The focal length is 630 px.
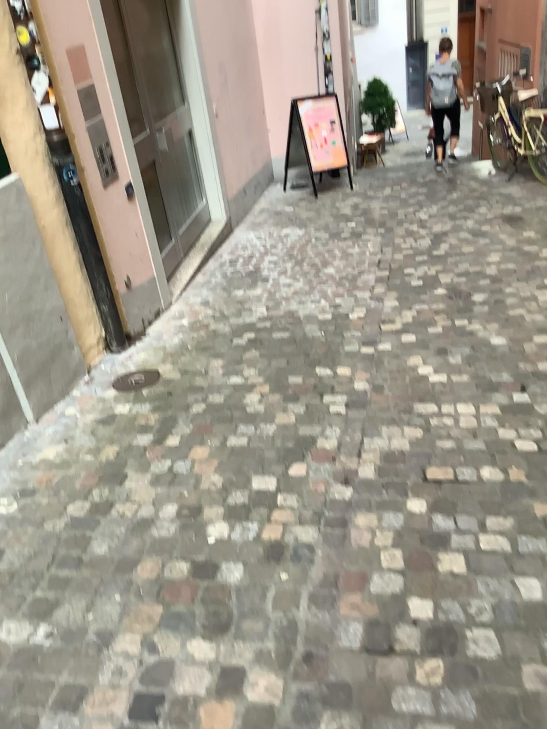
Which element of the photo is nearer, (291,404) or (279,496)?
(279,496)

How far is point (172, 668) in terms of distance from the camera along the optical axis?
1.67 metres

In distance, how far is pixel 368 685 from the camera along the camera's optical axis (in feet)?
5.26

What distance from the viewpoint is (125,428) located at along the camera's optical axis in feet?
9.40

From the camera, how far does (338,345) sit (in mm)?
3519

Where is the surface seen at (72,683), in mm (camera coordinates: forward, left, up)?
(1654, 526, -831)

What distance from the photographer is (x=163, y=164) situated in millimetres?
4719

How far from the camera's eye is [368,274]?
466 centimetres

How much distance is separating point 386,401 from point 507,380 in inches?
23.1

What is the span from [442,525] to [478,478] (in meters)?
0.32

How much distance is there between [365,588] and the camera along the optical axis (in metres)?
1.89

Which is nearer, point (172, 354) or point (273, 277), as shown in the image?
point (172, 354)

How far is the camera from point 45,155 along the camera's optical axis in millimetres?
3180

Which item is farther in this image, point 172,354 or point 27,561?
point 172,354

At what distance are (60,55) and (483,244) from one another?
11.0ft

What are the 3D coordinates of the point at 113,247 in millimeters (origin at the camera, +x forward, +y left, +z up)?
(3841, 983, 719)

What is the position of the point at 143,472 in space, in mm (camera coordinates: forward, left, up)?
(2528, 523, -434)

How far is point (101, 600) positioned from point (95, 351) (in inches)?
75.8

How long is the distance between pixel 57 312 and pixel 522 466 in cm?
234

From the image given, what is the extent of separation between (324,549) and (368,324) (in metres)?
1.94

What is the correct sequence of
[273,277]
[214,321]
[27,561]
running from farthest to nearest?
1. [273,277]
2. [214,321]
3. [27,561]

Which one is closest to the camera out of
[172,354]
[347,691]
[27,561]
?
[347,691]

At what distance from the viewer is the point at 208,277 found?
4974 mm
